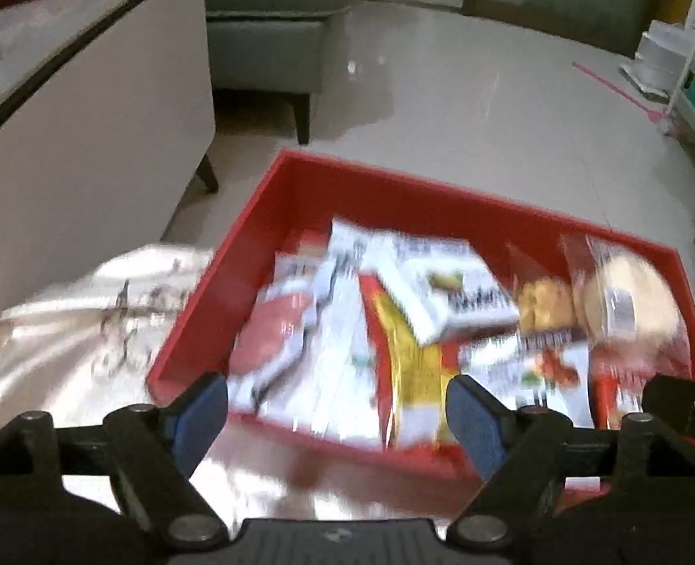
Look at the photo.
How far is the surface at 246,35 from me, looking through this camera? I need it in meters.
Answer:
0.662 meters
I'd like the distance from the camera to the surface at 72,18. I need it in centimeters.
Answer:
31.6 centimeters
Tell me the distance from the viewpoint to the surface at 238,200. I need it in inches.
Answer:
29.8 inches
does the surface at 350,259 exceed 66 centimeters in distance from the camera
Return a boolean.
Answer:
false
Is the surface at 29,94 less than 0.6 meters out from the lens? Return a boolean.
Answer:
true
